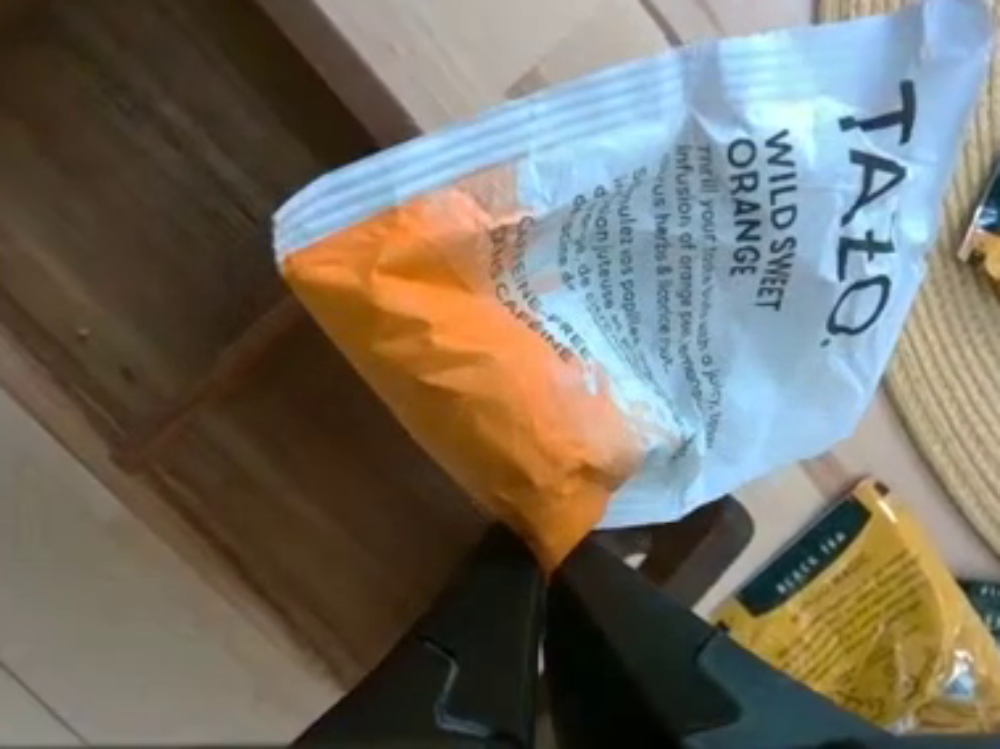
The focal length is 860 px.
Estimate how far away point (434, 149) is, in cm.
8.8
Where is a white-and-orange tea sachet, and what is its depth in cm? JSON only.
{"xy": [647, 267], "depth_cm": 9.4}
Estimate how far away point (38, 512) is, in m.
0.175
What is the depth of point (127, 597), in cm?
18.0
